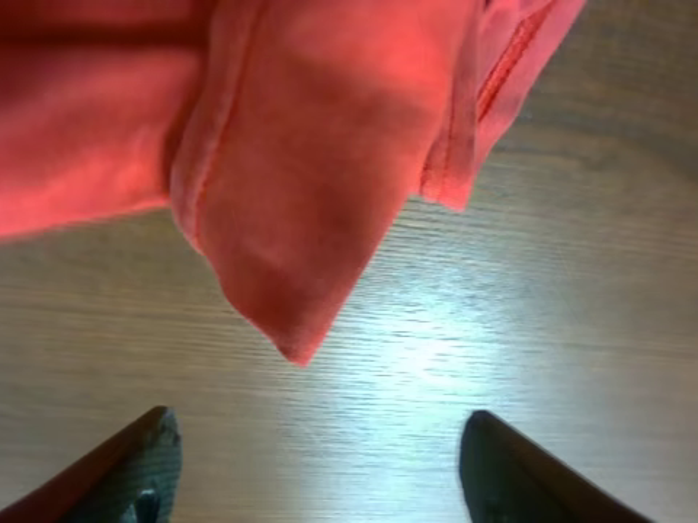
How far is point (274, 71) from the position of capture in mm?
121

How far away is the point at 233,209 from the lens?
130mm

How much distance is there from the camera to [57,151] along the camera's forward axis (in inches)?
4.97

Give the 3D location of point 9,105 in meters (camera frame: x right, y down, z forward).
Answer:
(-0.089, -0.041, 0.117)

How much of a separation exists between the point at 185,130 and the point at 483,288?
0.397 feet

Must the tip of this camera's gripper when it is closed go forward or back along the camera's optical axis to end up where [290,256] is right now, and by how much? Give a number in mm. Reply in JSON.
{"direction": "forward", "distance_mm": 38}

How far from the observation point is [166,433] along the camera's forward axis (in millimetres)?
86

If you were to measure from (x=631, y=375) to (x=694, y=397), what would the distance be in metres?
0.04

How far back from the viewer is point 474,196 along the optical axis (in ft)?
0.55

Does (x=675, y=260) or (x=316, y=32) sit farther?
(x=675, y=260)

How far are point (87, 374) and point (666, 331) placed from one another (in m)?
0.24

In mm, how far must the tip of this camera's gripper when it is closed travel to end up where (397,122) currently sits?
81

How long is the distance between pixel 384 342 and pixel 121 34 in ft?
0.44

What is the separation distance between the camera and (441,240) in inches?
6.77

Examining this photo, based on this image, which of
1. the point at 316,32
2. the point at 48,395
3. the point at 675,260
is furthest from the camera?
the point at 675,260

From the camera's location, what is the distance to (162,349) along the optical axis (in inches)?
6.69

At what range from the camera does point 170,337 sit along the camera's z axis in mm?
169

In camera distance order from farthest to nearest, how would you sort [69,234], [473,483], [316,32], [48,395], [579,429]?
[579,429] → [48,395] → [69,234] → [316,32] → [473,483]

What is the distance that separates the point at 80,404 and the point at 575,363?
0.667 ft

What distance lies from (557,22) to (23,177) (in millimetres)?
164

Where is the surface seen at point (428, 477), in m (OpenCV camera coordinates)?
(0.037, 0.101, 0.223)

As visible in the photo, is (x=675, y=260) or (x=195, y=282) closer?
(x=195, y=282)

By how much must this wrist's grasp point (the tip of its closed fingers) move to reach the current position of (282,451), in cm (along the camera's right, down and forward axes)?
(-2.2, 4.7, 10.6)

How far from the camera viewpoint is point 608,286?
0.638 feet

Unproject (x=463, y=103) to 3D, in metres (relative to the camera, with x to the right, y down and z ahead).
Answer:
(0.034, -0.047, 0.143)

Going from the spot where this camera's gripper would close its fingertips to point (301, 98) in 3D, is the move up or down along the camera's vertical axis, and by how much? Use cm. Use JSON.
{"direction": "up", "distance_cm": 7.7}

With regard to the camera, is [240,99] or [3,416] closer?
[240,99]
